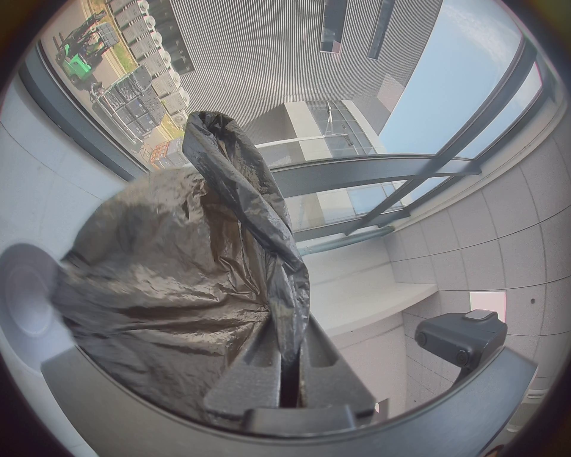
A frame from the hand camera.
please estimate depth for the point at <322, 256>

3.22 m

the depth at the point at <360, 254>?

3.18 m

Check which of the point at <426, 258> and the point at <365, 254> is farther from the camera.

the point at <365, 254>

Along the viewing direction, how far away is the point at <353, 292>?

2.92 m

the camera and the point at <369, 258> less than 1.9 m apart?

no

Estimate depth: the point at <358, 338>.

2.78 m

